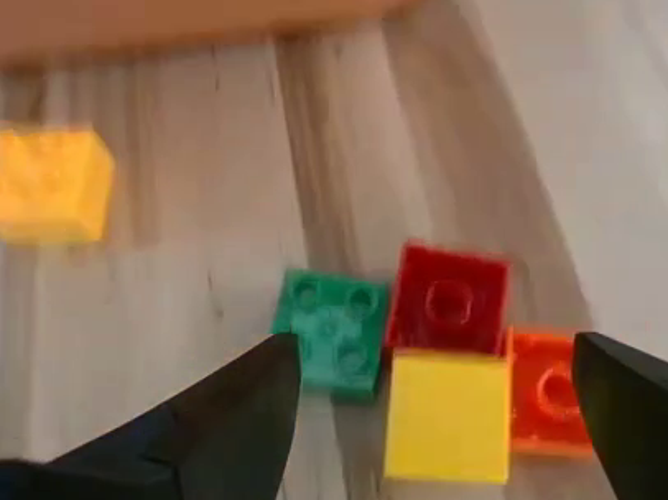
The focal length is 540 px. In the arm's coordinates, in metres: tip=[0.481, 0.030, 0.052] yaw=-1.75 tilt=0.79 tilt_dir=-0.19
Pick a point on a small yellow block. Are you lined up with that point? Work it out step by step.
Small yellow block: at (449, 398)
Spot straight below the gripper: (432, 383)
Gap right in the picture ≈ 0.005 m
Gap up in the picture ≈ -0.004 m
Picture right, in the arm's axes = (cos(yaw), sin(yaw)) = (cos(-1.75), sin(-1.75)) = (-0.178, -0.984)
Picture up, in the arm's axes = (-sin(yaw), cos(yaw)) = (0.984, -0.178)
Move = gap right × picture right + gap up × picture up = 0.005 × (-0.178, -0.984) + (-0.004) × (0.984, -0.178) = (-0.005, -0.004) m
Goal = tip + move = (0.481, 0.030) + (-0.005, -0.004) = (0.476, 0.026) m
Distance to move = √((-0.005)² + (-0.004)²) = 0.006 m
Lined up (within 0.02 m)? 0.006 < 0.02, so yes
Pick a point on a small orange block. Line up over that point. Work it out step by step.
Small orange block: at (548, 426)
Spot straight below the gripper: (432, 383)
Gap right in the picture ≈ 0.032 m
Gap up in the picture ≈ -0.009 m
Picture right, in the arm's axes = (cos(yaw), sin(yaw)) = (cos(-1.75), sin(-1.75)) = (-0.178, -0.984)
Picture up, in the arm's axes = (-sin(yaw), cos(yaw)) = (0.984, -0.178)
Move = gap right × picture right + gap up × picture up = 0.032 × (-0.178, -0.984) + (-0.009) × (0.984, -0.178) = (-0.015, -0.030) m
Goal = tip + move = (0.481, 0.030) + (-0.015, -0.030) = (0.466, 0.000) m
Distance to move = √((-0.015)² + (-0.030)²) = 0.034 m
Already lined up (within 0.02 m)? 0.034 ≥ 0.02, so no
